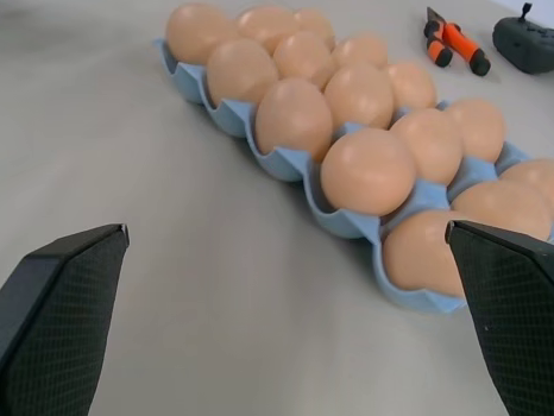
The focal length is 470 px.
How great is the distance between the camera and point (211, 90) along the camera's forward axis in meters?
0.269

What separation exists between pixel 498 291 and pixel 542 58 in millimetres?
492

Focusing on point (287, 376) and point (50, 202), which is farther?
point (50, 202)

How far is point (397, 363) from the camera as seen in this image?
191mm

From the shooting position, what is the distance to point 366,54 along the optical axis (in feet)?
1.050

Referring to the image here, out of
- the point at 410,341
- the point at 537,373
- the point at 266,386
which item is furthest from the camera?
the point at 410,341

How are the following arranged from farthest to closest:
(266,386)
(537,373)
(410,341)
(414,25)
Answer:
(414,25)
(410,341)
(266,386)
(537,373)

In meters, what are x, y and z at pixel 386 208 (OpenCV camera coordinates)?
(0.049, 0.000, 0.210)

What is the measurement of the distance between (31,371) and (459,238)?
0.082 metres

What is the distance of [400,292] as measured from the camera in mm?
203

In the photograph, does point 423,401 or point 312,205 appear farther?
point 312,205

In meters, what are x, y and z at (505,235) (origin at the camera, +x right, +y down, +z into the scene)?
(0.042, 0.005, 0.087)

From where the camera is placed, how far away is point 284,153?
23.3cm

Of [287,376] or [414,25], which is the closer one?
[287,376]

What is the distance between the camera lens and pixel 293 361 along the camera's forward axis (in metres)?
0.181

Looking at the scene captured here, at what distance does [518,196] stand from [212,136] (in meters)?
0.170

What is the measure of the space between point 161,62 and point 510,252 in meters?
0.305

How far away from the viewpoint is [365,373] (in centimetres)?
18.4

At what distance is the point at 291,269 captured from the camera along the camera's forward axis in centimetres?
21.8

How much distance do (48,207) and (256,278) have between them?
0.330 feet

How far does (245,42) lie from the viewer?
0.271m

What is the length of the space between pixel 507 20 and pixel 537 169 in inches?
13.54

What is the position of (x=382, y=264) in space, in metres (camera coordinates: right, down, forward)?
(0.048, 0.025, 0.213)
